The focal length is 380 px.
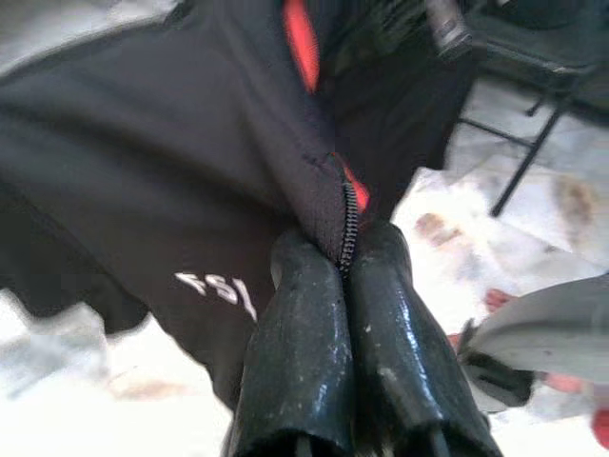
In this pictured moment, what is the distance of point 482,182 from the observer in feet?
3.338

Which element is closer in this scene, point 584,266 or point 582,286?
point 582,286

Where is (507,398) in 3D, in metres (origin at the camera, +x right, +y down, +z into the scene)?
(0.215, 0.176, 0.397)

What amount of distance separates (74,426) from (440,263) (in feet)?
2.706

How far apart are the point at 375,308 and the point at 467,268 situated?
91.8 centimetres

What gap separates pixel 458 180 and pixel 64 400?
3.378 ft

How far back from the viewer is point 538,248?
926 mm

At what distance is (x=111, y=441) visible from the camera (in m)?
0.696

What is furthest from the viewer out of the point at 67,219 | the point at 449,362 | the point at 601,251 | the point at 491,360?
the point at 601,251

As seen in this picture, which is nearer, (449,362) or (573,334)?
(449,362)

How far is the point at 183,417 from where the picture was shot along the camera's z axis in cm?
72.8

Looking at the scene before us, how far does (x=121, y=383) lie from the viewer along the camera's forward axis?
74.5cm

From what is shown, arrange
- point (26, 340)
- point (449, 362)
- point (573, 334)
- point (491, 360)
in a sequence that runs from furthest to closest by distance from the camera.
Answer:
point (26, 340) > point (491, 360) > point (573, 334) > point (449, 362)

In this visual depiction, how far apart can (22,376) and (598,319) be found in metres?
0.925

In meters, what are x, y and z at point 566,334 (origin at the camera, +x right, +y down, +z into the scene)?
(0.208, 0.082, 0.298)

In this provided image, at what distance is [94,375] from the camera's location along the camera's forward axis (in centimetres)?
74.9

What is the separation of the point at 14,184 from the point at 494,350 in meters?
0.414

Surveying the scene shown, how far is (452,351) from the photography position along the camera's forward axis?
62 mm

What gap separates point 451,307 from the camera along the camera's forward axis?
2.781 ft

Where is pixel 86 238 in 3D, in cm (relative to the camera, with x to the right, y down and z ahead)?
(-10.4, 0.4, 18.1)

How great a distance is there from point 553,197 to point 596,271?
214 mm

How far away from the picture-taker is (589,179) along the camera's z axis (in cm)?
103.4
